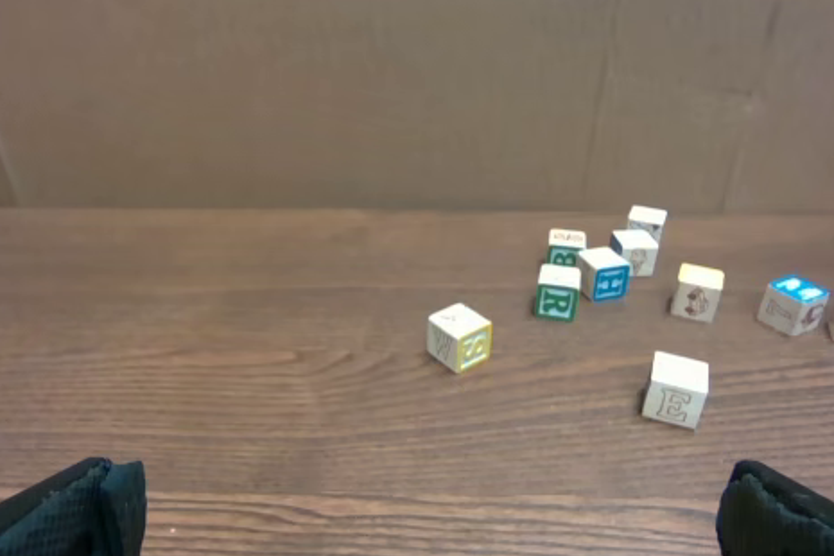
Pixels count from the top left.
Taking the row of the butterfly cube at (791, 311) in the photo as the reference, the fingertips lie below it.
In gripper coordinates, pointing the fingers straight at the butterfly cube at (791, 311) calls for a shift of 10.8 in to the right and 4.9 in down.
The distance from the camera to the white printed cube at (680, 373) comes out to 13.2 in.
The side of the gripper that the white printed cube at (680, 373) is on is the right.
